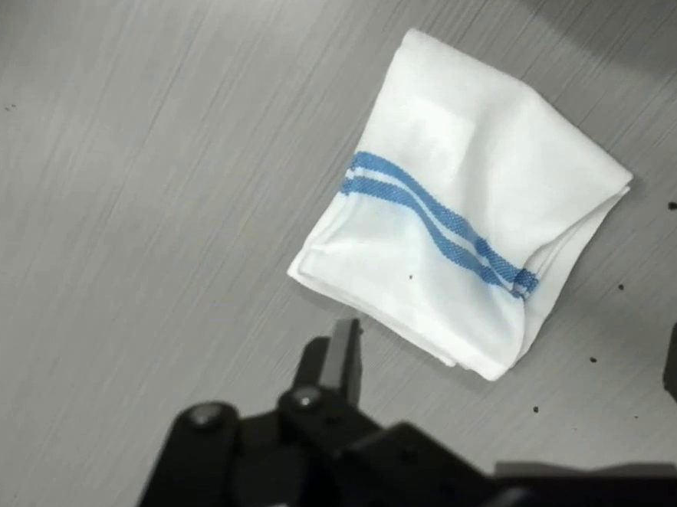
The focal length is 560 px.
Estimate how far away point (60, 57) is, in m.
0.323
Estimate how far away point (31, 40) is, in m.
0.321
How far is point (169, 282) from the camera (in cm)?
38.1
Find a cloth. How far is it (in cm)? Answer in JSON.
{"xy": [482, 188], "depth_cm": 33.5}
